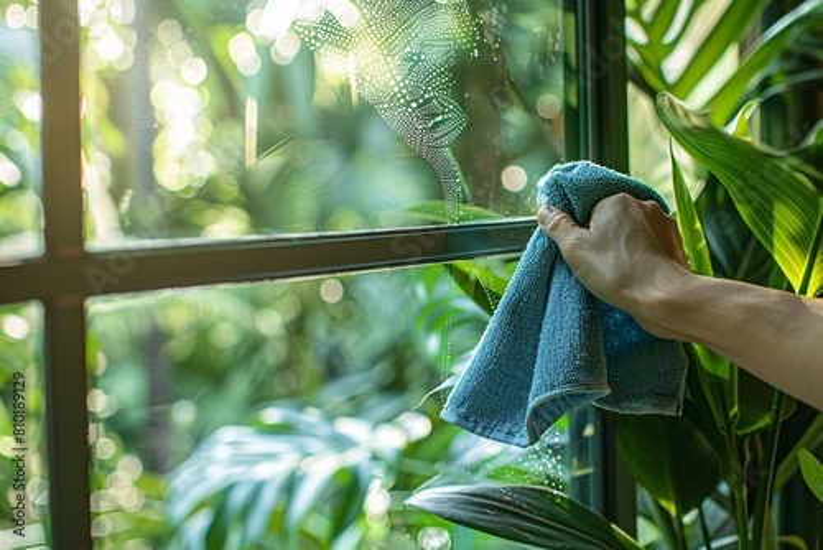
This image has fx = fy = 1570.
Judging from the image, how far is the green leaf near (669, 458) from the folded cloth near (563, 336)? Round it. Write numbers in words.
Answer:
nine inches
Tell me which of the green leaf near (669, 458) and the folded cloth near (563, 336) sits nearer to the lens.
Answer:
the folded cloth
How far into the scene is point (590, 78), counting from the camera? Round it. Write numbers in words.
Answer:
fifty-four inches
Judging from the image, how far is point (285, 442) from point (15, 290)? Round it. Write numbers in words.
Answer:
twelve inches
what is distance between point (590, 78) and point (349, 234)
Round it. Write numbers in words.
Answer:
fourteen inches
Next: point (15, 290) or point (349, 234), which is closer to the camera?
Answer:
point (15, 290)
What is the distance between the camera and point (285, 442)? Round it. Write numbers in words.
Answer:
forty-six inches
